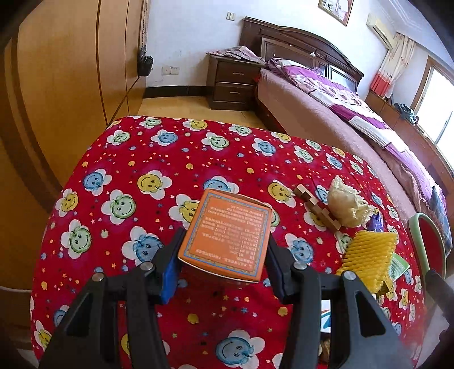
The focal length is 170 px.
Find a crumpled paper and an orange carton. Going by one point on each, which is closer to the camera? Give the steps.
Crumpled paper: pixel (348, 203), depth ~ 15.7 cm
Orange carton: pixel (227, 236), depth ~ 9.0 cm
Depths: 9.0 < 15.7
Closer to the camera: orange carton
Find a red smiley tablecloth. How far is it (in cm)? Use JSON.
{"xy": [142, 159], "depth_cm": 19.8}
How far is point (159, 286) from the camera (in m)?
0.066
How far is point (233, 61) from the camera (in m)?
1.195
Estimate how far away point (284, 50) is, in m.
1.334
